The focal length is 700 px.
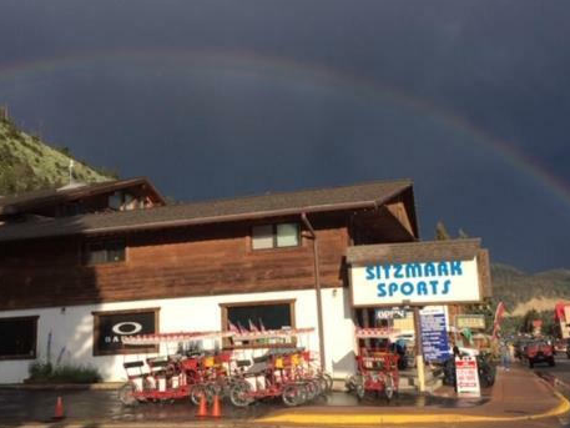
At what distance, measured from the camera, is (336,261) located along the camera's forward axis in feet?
79.9

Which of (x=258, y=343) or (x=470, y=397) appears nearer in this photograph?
(x=470, y=397)

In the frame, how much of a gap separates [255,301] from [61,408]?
8895mm

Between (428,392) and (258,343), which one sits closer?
(428,392)

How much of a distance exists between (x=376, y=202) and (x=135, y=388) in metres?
9.82

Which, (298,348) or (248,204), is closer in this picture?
(298,348)

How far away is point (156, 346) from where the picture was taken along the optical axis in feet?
84.5

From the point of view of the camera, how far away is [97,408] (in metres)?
18.7

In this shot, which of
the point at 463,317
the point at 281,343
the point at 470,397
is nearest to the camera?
the point at 470,397

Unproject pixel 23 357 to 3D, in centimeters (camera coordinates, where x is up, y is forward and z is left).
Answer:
(-559, 2722, 1020)

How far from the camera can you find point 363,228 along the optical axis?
95.2 ft

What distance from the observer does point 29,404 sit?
66.9ft

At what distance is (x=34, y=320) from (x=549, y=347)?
31.6m

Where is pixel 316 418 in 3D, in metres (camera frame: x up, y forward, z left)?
(-4.47, 15.42, -0.68)

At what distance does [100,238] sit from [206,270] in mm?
4819

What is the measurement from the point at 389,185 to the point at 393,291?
7.30m

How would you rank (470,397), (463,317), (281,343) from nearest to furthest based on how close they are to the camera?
1. (470,397)
2. (281,343)
3. (463,317)

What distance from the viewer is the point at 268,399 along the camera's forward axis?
19.0 m

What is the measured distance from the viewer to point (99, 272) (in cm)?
2712

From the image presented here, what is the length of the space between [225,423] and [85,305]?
13453 mm

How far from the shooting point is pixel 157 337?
69.3ft

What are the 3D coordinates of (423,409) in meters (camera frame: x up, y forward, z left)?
(-4.45, 16.04, -3.14)

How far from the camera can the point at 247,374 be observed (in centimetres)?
1819
